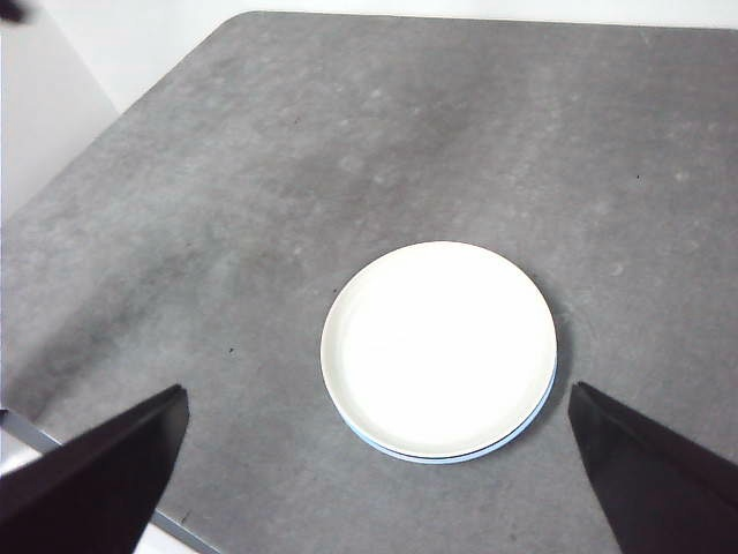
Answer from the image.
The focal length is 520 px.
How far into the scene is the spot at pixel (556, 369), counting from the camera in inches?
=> 17.5 inches
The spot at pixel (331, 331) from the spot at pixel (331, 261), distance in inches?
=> 4.0 inches
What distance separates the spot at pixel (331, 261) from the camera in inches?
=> 22.5 inches
